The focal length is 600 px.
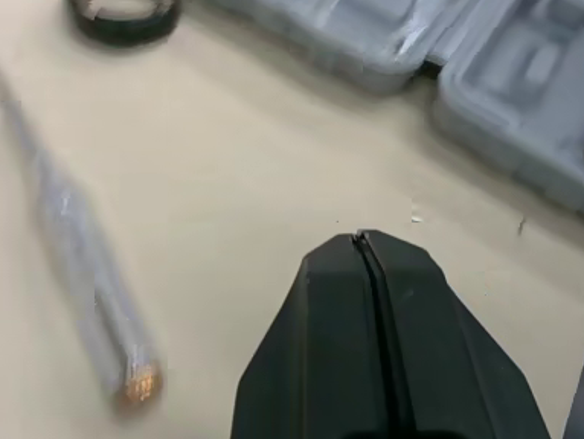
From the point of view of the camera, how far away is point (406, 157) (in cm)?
21.2

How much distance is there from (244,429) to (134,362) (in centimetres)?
10.3

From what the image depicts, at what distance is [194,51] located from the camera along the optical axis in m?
0.225

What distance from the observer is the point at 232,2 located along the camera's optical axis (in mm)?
228

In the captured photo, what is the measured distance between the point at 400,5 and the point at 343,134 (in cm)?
7.2

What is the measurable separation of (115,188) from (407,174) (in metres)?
0.098

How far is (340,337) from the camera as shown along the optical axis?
0.219ft

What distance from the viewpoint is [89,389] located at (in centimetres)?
15.6

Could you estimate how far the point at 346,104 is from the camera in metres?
0.221

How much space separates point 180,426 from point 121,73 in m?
0.125

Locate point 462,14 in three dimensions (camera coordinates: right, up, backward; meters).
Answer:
(0.069, 0.083, -0.237)

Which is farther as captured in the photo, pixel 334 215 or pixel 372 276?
pixel 334 215

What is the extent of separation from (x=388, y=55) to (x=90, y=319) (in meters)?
0.134

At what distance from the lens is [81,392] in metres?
0.156

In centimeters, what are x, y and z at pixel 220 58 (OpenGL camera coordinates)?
(-2.7, 6.1, -22.5)

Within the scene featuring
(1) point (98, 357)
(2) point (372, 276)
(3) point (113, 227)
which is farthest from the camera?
(3) point (113, 227)

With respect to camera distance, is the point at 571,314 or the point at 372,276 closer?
the point at 372,276

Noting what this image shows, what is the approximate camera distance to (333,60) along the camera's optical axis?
0.218 metres

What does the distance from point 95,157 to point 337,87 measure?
0.091 meters

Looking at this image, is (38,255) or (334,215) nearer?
(38,255)

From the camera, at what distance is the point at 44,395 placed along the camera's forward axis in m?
0.155

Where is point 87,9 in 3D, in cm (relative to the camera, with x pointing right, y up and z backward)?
(-7.5, 7.7, -21.8)

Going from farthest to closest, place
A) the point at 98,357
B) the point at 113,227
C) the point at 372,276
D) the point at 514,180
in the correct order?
the point at 514,180 > the point at 113,227 > the point at 98,357 > the point at 372,276
